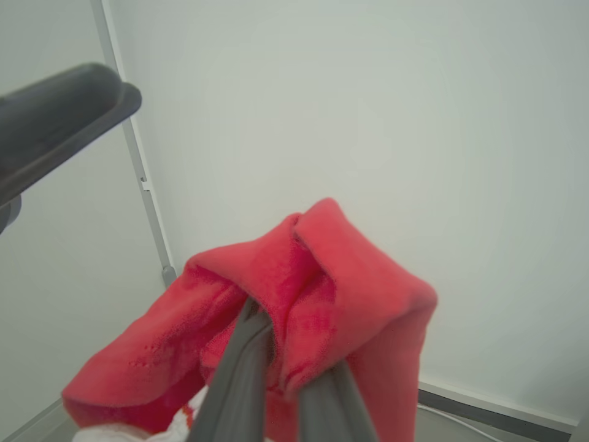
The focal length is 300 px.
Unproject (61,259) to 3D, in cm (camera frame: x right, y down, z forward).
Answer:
(-51.5, 8.5, 63.0)

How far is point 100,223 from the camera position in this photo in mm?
704

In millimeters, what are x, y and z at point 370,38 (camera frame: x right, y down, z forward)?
(115, -278, 486)

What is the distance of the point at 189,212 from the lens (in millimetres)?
807

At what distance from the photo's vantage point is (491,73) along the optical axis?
16.88 inches

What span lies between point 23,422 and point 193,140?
0.73 metres

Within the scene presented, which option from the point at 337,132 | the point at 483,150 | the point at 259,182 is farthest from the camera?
the point at 259,182

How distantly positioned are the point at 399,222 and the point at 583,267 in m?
0.27

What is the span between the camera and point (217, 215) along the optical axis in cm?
76.4

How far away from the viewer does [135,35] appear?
2.296 ft

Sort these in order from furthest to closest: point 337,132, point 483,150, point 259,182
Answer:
1. point 259,182
2. point 337,132
3. point 483,150

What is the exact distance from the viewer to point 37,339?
0.59m

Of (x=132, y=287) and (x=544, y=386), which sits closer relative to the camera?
(x=544, y=386)

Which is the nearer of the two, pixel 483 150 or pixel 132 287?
pixel 483 150

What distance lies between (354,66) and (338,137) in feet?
0.37

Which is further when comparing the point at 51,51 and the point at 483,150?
the point at 51,51

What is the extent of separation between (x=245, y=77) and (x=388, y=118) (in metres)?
0.29

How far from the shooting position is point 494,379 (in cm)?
55.9

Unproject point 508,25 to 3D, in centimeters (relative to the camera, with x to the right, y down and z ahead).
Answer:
(27.2, -24.8, 40.4)

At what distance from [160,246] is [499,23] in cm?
86.0

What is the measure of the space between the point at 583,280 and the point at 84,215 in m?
0.94

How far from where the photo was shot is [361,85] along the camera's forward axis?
51.3cm

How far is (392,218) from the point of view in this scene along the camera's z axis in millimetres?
556
